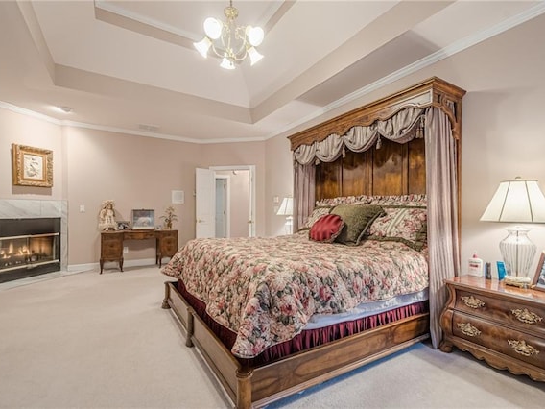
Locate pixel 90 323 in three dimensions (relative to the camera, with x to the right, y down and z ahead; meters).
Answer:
(-1.83, 1.19, 2.92)

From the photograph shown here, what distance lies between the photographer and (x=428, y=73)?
299cm

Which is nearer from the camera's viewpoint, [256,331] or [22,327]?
[256,331]

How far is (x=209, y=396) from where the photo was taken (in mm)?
1785

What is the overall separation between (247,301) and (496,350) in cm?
184

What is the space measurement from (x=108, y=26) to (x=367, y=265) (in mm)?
4234

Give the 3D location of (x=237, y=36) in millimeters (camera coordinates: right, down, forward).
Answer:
(-368, -1779, 3036)

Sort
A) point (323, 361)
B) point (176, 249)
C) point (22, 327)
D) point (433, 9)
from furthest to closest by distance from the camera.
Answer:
point (176, 249) > point (22, 327) > point (433, 9) > point (323, 361)

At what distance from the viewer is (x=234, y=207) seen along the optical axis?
8889 mm

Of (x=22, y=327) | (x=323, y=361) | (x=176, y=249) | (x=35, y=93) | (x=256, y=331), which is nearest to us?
(x=256, y=331)

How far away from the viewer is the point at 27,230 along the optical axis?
4.88 metres

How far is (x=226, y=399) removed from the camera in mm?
1752

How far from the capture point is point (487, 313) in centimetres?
206

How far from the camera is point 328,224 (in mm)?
3152

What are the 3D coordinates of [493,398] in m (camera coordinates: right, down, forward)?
(1.36, 1.20, 1.74)

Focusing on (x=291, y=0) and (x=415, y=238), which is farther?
(x=291, y=0)

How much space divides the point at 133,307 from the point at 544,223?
3990 millimetres

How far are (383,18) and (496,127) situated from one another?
1.49 meters

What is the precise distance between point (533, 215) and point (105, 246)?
5851 mm

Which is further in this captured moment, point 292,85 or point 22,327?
point 292,85

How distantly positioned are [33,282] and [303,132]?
4798 millimetres

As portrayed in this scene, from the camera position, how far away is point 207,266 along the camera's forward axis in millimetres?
2379

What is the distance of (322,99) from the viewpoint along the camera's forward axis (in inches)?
164
